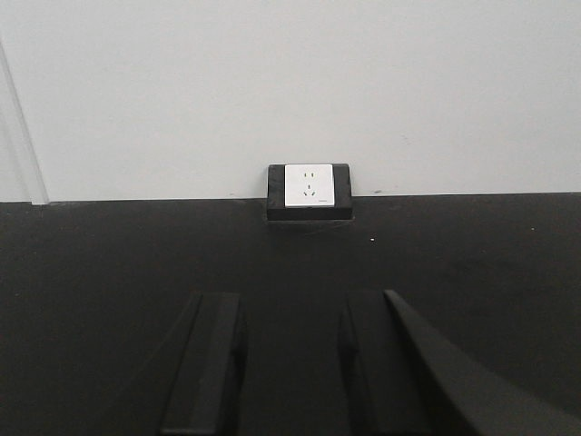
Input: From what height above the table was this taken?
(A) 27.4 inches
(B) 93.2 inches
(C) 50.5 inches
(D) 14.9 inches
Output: D
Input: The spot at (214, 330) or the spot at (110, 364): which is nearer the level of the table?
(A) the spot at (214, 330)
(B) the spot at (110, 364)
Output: B
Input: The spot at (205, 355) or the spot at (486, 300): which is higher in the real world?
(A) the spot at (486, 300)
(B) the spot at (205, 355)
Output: B
